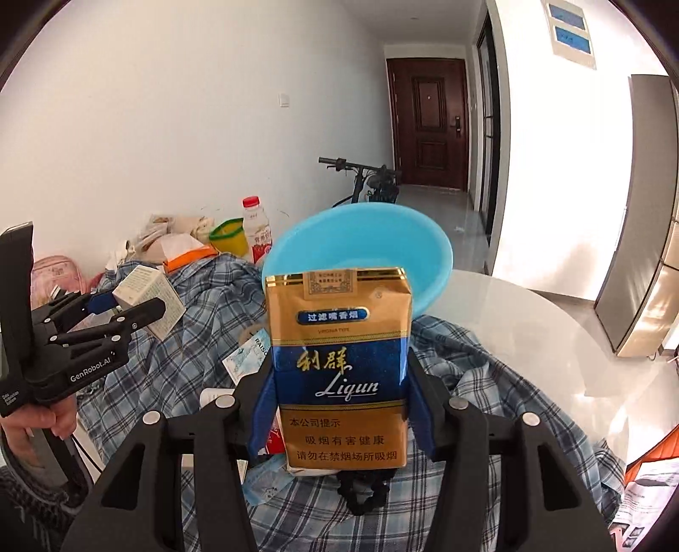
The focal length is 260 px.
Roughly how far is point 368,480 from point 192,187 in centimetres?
105.4

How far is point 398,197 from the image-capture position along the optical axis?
3526mm

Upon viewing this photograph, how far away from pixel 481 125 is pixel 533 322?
3.063 meters

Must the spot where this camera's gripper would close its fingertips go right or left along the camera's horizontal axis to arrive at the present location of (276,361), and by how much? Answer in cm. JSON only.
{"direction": "left", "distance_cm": 2.5}

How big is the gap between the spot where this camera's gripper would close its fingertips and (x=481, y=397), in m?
0.259

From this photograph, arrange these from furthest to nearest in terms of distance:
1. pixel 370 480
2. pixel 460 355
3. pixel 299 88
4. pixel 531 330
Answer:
pixel 299 88, pixel 531 330, pixel 460 355, pixel 370 480

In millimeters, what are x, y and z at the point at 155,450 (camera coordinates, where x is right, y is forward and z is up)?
(-50, 47, -45)

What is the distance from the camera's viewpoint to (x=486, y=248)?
2.152 metres

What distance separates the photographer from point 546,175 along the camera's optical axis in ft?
3.483

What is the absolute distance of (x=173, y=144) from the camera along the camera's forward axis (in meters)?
0.709

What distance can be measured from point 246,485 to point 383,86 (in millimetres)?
4132

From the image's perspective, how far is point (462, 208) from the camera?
3.066 m

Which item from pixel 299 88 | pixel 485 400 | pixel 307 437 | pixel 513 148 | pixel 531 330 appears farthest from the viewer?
pixel 299 88

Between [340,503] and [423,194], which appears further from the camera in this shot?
[423,194]

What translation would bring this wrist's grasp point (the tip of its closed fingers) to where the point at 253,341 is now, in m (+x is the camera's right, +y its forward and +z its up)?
(-0.130, 0.246, -0.049)

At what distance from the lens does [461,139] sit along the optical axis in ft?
10.563

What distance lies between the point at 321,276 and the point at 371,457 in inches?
3.01

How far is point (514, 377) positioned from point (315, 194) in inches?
68.14

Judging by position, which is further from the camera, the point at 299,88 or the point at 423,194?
the point at 423,194

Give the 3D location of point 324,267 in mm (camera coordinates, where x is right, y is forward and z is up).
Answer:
(-31, 557, 37)

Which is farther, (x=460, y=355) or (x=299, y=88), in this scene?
(x=299, y=88)

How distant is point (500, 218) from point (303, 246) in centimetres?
148.0

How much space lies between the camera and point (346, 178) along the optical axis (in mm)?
2231

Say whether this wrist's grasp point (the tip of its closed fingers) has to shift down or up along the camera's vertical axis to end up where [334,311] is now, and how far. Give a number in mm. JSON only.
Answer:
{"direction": "up", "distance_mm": 27}

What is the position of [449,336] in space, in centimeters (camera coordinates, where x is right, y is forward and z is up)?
(17.2, 37.2, -7.9)

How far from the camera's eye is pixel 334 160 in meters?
1.360

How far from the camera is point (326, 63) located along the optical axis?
1.492 metres
